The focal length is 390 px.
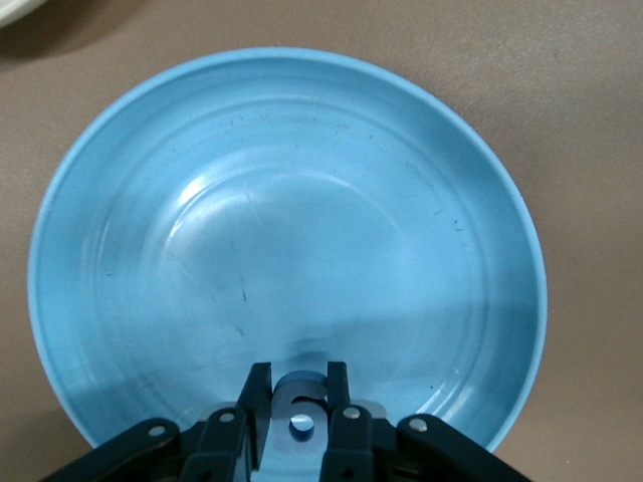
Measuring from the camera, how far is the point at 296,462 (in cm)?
17.7

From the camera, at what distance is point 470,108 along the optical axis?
15.2 centimetres

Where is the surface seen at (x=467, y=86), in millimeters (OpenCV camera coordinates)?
(56, -61, 150)

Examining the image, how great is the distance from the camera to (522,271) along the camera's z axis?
14.3cm

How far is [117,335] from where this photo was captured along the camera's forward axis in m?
0.168

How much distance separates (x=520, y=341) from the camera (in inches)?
5.85

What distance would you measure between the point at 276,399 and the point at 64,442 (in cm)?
13.6

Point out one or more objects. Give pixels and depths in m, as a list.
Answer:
- blue letter [299,410]: 0.143 m

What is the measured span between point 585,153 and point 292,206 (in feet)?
0.388

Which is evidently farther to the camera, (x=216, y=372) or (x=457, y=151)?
(x=216, y=372)

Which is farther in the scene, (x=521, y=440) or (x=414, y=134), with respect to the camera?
(x=521, y=440)

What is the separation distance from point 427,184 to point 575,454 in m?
0.150

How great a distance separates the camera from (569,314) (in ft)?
0.550

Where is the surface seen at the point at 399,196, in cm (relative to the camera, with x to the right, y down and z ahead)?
(3.0, -1.8, 15.4)

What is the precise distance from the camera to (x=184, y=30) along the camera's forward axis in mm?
152

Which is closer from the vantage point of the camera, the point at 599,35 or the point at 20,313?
the point at 599,35

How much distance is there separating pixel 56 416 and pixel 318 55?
0.213 m

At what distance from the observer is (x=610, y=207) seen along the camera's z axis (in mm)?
157
